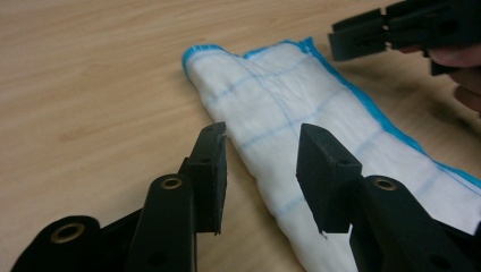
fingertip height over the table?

0.050 m

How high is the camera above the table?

0.143 m

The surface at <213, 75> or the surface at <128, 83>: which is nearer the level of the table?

the surface at <128, 83>

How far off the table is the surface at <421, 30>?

0.072 m

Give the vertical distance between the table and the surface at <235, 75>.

0.025 m

